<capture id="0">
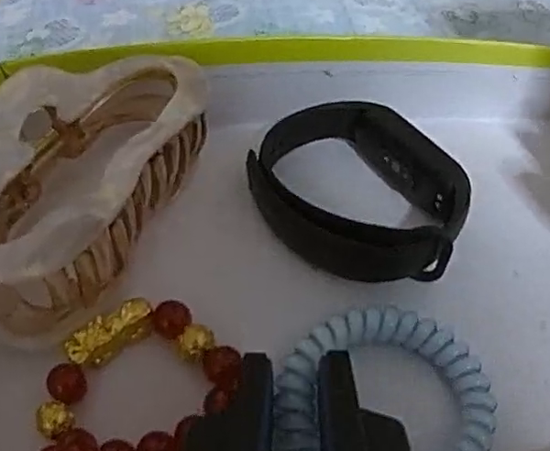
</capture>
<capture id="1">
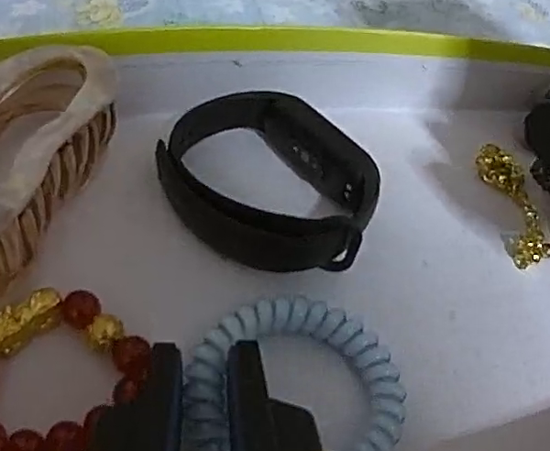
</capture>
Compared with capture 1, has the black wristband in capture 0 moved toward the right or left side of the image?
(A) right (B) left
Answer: (A)
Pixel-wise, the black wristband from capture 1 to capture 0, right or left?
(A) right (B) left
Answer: (A)
